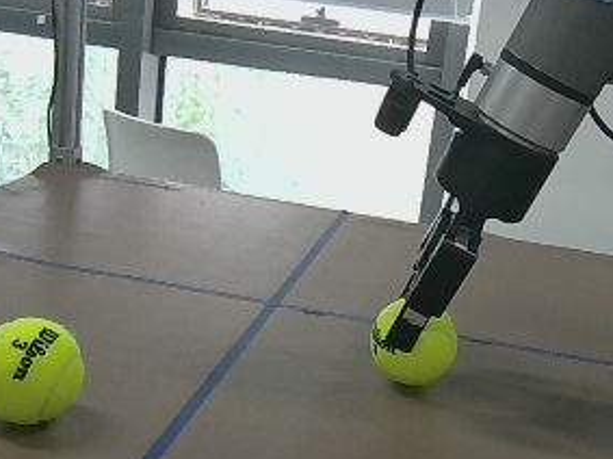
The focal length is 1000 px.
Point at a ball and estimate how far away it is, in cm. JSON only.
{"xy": [29, 364], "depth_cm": 62.5}
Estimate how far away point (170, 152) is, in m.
2.051
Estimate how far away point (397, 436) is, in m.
0.708
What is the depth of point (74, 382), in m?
0.649
